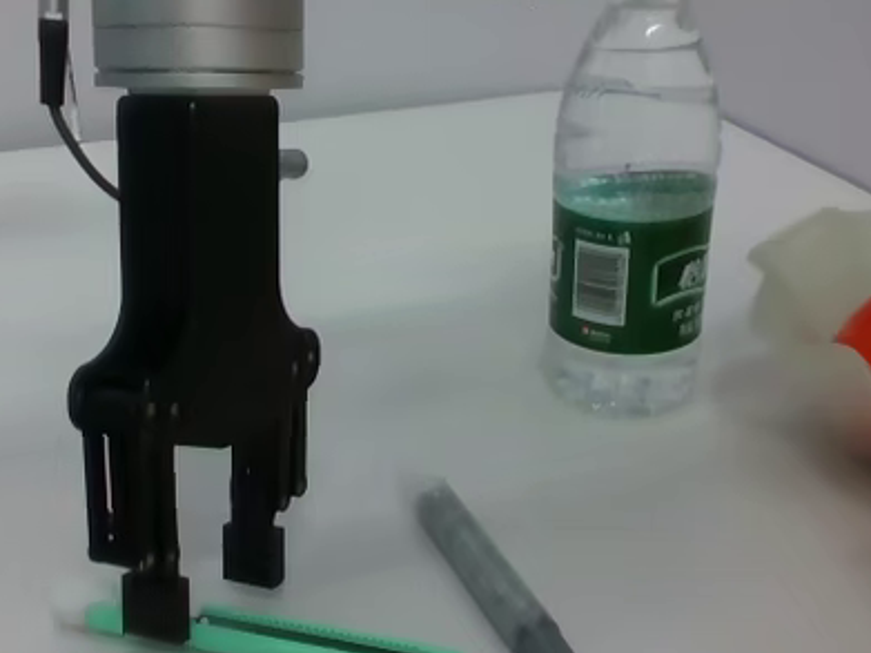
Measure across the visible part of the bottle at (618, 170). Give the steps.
True size: about 5.7 cm
Opposite edges: (556, 167), (714, 176)
Size in pixels = sqrt((714 - 556)^2 + (176 - 167)^2) = 158 px
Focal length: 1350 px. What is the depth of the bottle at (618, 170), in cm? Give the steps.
Distance from the camera = focal length * true size / size in pixels = 1350 * 5.7 / 158 = 48.7 cm
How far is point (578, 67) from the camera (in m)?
0.502
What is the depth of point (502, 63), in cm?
94.1
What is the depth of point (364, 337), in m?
0.602
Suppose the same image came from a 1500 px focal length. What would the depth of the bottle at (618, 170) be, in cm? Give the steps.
Distance from the camera = focal length * true size / size in pixels = 1500 * 5.7 / 158 = 54.1 cm
